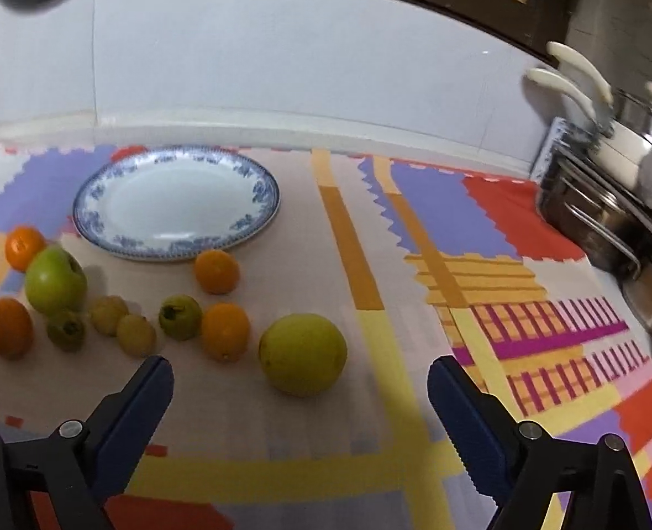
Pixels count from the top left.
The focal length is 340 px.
In this image, the blue-rimmed white plate at (x=177, y=206) is behind the large yellow-green fruit at (x=303, y=362) by roughly 0.137 m.
In terms of distance to the camera, between the green apple at (x=54, y=279) and the surface at (x=147, y=512) the larger belongs to the green apple at (x=54, y=279).
The estimated depth of the surface at (x=474, y=299) from the camera is 0.295 m.
As for the surface at (x=52, y=243) and the surface at (x=212, y=94), the farther away is the surface at (x=212, y=94).
